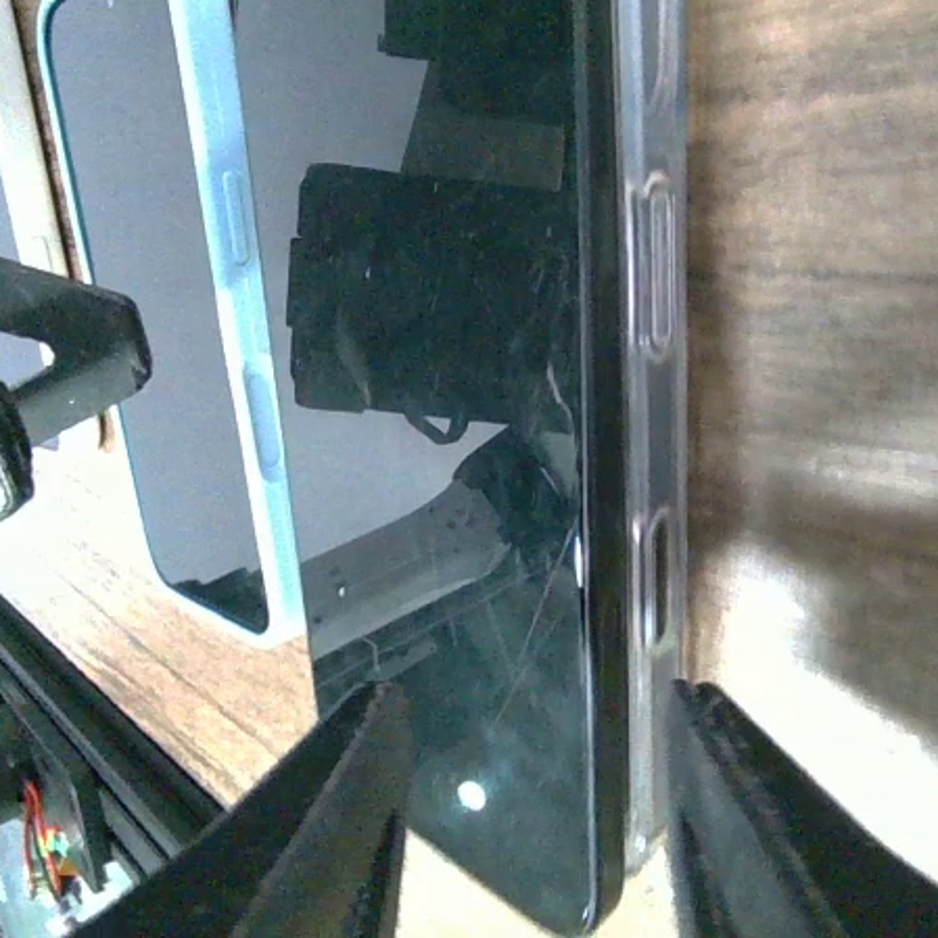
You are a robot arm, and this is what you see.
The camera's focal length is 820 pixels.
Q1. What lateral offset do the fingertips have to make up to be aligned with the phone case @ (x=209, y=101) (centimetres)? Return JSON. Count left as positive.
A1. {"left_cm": 6.3}

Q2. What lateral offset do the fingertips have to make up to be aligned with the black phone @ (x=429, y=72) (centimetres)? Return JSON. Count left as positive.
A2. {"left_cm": 1.4}

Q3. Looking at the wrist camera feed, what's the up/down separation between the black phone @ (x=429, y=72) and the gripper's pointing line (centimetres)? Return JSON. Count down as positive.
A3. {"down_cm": -7.0}

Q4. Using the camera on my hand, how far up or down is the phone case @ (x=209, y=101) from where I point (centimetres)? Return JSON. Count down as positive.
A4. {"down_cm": -6.4}

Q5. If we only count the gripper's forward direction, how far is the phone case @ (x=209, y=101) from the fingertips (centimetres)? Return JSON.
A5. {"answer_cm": 9.4}

